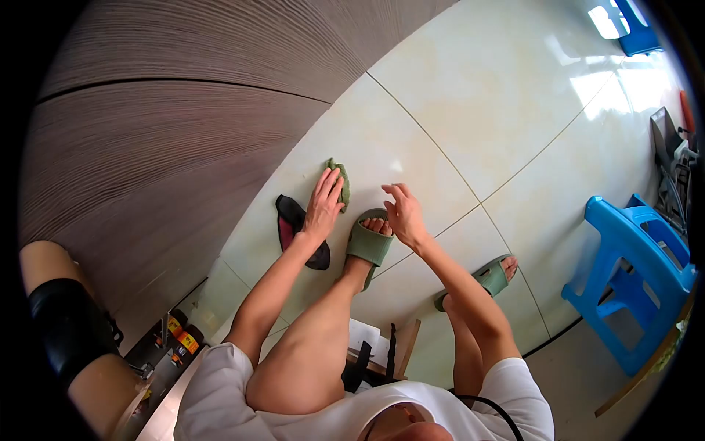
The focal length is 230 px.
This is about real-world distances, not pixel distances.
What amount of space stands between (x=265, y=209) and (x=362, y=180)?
0.301 metres

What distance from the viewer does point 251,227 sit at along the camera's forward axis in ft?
2.139

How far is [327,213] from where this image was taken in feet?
1.536

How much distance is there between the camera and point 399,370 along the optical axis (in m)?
0.471

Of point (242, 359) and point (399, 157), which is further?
point (399, 157)

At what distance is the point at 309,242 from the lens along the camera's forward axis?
450 millimetres

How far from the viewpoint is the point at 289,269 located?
1.313 feet

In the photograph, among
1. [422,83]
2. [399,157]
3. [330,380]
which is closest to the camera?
[330,380]

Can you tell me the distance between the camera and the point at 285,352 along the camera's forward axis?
208mm

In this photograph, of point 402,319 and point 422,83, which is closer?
point 422,83

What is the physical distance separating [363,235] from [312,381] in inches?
14.23

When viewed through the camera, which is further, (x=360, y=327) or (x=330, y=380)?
(x=360, y=327)

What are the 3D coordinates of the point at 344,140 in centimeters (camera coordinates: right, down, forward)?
(-4.0, -16.6, 49.5)

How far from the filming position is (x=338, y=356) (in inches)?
9.94

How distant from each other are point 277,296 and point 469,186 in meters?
0.467

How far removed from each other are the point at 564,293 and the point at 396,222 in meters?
0.695

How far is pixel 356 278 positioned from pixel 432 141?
1.151 ft

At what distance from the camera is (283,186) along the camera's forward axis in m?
0.572

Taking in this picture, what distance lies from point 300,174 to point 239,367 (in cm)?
45.7

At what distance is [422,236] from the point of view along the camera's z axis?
0.401 meters

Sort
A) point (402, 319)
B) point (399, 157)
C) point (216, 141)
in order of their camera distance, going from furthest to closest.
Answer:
point (402, 319) → point (399, 157) → point (216, 141)

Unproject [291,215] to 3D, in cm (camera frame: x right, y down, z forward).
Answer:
(-18.8, 0.5, 58.3)

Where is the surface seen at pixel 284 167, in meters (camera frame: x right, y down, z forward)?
(-0.199, -0.119, 0.554)
